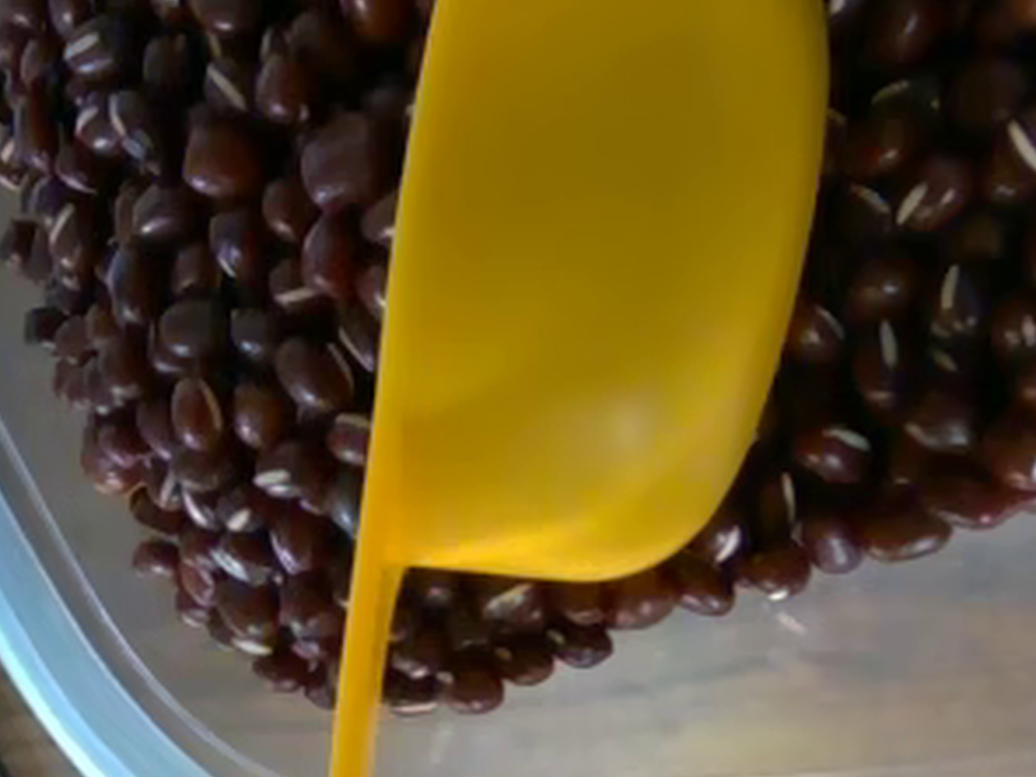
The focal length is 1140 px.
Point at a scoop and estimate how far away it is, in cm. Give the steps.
Pixel: (621, 99)
Edges: (383, 375), (750, 431)
Size in pixels = sqrt((750 - 383)^2 + (431 - 375)^2) = 371 px
Real size: about 3.0 cm
Distance from the camera = focal length * real size / size in pixels = 1140 * 3.0 / 371 = 9.2 cm
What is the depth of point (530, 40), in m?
0.084
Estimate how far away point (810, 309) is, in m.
0.099
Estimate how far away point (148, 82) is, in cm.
11.3
